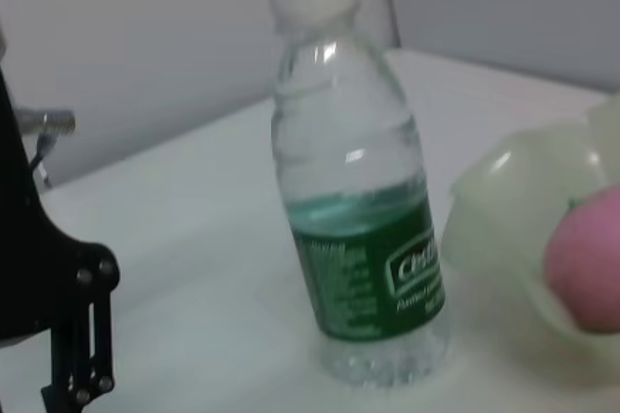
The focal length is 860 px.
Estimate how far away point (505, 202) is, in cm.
41.6
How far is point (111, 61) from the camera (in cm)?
75.0
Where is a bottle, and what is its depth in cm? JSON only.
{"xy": [346, 142], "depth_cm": 33.0}
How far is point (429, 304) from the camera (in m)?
0.367
